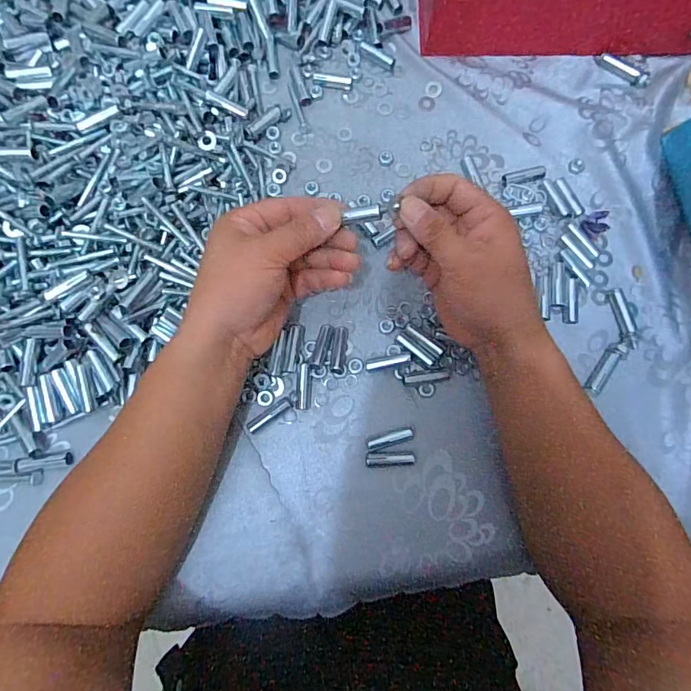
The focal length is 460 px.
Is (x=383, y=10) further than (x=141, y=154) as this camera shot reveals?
Yes

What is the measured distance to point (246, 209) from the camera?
0.314 meters

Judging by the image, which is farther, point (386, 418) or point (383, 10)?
point (383, 10)

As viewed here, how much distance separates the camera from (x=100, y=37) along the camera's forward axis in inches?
16.12

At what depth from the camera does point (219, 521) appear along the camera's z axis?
1.201 feet

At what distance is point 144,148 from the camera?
0.399 metres

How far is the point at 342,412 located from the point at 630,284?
0.282m

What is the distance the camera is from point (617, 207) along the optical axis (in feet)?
1.390

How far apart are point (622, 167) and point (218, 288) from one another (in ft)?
1.305

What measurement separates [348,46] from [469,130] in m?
0.150

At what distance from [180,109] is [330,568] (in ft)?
1.332

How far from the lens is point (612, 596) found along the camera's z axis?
30.9cm

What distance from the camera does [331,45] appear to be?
456mm

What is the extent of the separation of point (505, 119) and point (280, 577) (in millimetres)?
464

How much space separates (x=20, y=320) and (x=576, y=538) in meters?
0.462

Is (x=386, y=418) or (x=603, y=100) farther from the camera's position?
(x=603, y=100)

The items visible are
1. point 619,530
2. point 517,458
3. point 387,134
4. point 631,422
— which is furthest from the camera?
point 387,134

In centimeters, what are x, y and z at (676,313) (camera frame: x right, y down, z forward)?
(29.1, -2.8, 40.1)

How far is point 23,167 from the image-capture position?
394 mm

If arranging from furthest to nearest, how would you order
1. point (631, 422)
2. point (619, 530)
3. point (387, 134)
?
1. point (387, 134)
2. point (631, 422)
3. point (619, 530)

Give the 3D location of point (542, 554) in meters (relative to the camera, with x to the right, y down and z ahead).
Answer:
(0.146, 0.155, 0.339)

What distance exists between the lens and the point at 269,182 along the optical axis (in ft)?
1.405

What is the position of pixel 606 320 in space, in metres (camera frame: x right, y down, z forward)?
(0.233, -0.023, 0.406)
